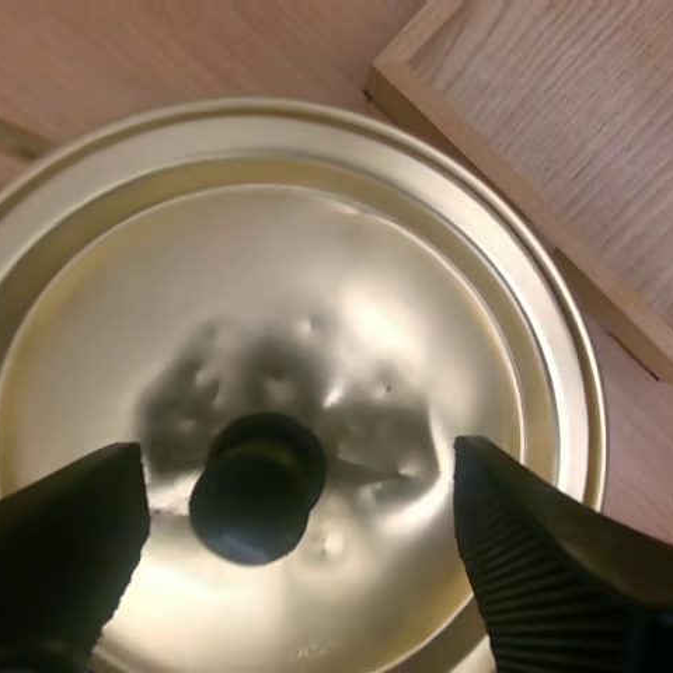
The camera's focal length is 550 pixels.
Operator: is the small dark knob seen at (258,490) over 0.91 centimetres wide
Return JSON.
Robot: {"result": true}
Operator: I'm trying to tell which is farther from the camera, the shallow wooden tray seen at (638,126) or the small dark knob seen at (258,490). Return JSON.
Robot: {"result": "shallow wooden tray"}
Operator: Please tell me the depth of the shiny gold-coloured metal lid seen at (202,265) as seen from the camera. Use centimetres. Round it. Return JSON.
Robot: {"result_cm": 13}
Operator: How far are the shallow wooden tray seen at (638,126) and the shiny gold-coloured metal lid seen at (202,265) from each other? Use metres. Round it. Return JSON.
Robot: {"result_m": 0.16}
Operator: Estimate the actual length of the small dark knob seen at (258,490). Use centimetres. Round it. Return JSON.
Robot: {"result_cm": 3}
